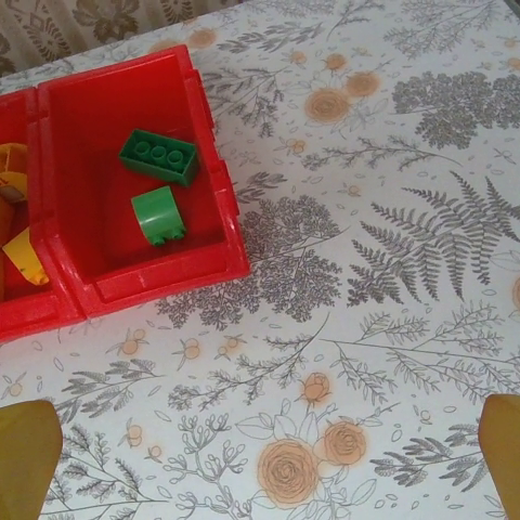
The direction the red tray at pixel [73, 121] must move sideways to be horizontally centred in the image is right.
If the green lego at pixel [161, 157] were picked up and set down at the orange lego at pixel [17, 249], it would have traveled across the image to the left.
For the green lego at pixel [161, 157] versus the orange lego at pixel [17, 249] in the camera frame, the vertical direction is up.
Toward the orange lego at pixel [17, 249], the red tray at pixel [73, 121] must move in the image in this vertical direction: down.
